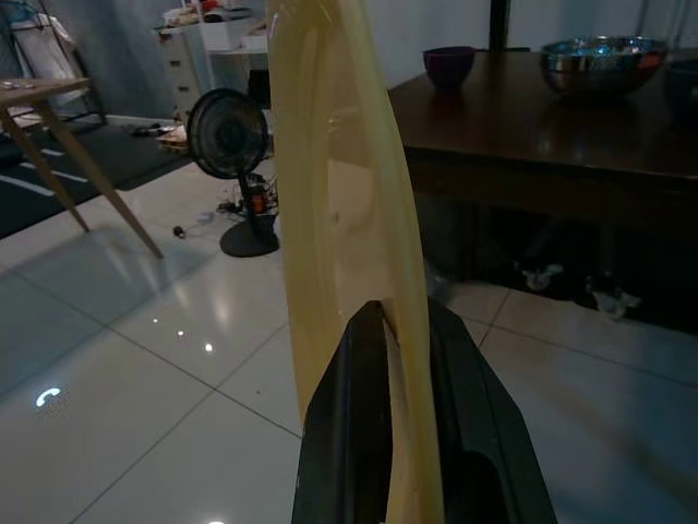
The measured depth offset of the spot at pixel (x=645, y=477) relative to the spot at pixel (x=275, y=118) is 65 cm.
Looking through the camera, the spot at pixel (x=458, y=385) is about 7 cm away.
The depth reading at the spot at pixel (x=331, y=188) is 16 cm.
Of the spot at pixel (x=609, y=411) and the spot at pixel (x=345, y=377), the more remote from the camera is the spot at pixel (x=609, y=411).
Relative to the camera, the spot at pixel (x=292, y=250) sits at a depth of 19 cm.
